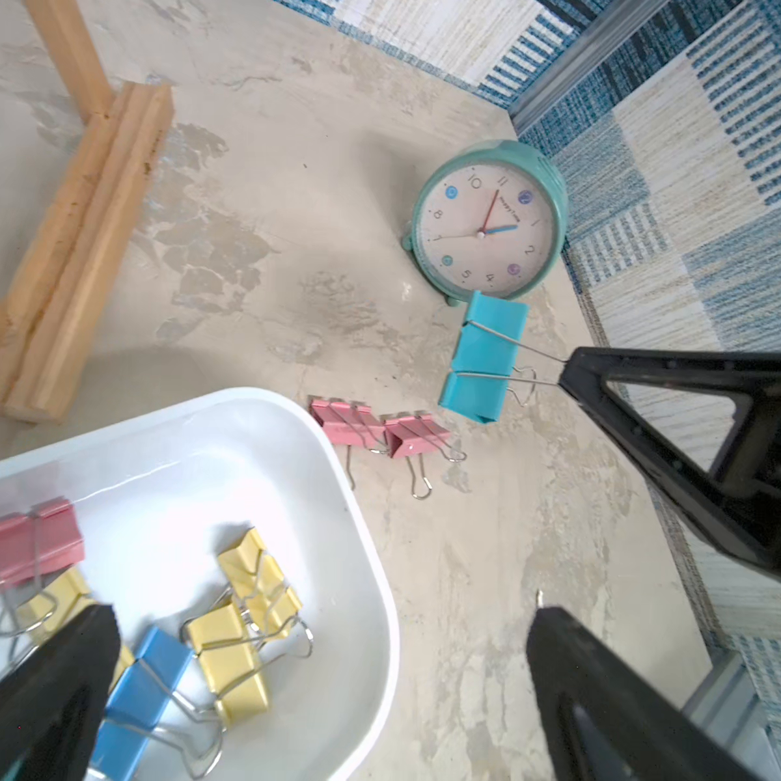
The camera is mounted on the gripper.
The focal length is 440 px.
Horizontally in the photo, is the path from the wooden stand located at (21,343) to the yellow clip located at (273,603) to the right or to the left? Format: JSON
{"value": "right"}

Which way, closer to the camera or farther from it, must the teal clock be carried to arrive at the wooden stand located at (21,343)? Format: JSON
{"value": "closer"}

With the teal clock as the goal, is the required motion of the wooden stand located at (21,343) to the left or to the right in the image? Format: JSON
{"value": "right"}

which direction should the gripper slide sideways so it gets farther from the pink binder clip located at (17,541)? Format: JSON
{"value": "right"}

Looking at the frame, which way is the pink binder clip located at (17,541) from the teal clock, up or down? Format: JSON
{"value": "down"}

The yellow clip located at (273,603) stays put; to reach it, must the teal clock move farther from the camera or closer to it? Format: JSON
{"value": "closer"}

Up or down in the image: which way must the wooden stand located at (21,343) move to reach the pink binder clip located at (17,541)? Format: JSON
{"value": "down"}

